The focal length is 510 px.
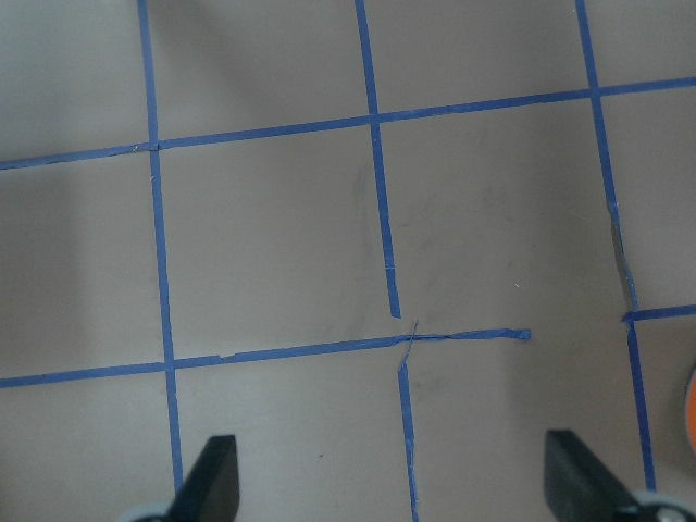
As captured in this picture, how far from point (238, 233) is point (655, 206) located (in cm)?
43.8

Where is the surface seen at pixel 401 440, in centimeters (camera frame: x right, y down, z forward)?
(5.4, 18.2, 51.7)

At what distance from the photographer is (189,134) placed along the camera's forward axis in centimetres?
55.1

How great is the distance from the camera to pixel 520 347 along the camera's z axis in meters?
0.519

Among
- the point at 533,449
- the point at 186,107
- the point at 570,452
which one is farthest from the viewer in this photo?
the point at 186,107

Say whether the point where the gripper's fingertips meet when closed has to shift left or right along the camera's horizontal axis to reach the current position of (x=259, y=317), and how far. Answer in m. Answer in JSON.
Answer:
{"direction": "left", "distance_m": 0.107}

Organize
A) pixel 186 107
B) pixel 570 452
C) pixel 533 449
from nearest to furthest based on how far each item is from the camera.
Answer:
1. pixel 570 452
2. pixel 533 449
3. pixel 186 107

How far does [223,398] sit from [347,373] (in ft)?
0.435

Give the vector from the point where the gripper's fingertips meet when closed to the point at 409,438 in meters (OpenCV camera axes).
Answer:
(0.049, 0.122, 0.357)

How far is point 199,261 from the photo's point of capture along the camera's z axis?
54.0 cm

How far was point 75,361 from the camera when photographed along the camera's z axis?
1.764 ft

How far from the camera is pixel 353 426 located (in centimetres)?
52.0

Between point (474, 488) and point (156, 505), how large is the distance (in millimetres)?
329

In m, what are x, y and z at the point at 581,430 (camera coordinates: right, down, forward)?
(0.235, 0.169, 0.510)

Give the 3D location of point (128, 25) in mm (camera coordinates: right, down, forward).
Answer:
(-247, -266, 563)

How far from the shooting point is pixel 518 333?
1.706ft

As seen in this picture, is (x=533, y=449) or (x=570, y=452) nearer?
(x=570, y=452)

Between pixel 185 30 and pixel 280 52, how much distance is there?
0.360 ft

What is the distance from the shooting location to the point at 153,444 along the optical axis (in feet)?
1.731

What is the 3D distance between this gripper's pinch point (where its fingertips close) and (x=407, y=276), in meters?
0.375

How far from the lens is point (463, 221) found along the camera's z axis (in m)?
0.531

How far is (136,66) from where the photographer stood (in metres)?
0.559

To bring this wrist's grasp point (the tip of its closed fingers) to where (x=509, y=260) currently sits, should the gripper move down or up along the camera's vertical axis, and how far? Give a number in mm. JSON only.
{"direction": "up", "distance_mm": 60}

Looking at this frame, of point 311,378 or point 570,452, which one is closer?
point 570,452

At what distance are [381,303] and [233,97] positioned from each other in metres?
0.276

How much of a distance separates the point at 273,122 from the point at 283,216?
104 mm
